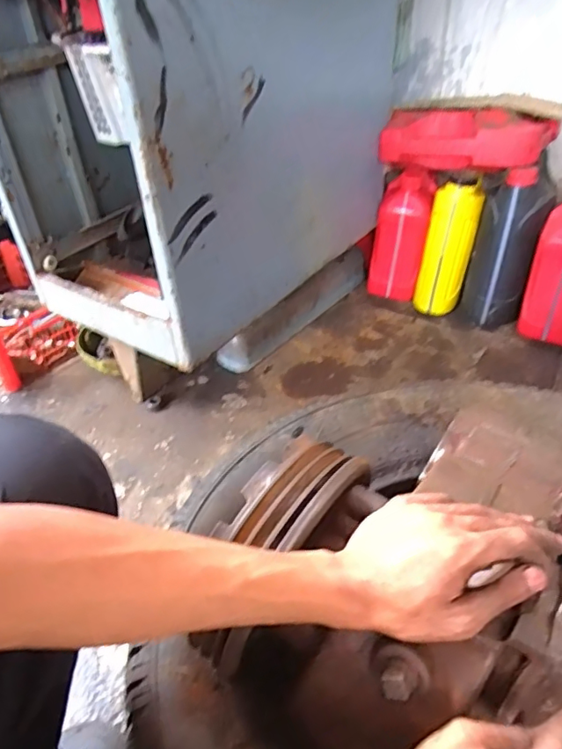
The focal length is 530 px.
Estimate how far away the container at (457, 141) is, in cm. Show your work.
Endpoints: (379, 140), (553, 140)
Actual size ≈ 32.3 cm
Apparent size = 553 - 379 = 174 px
Depth = focal length × actual size / apparent size = 530 × 32.3 / 174 = 98.4 cm
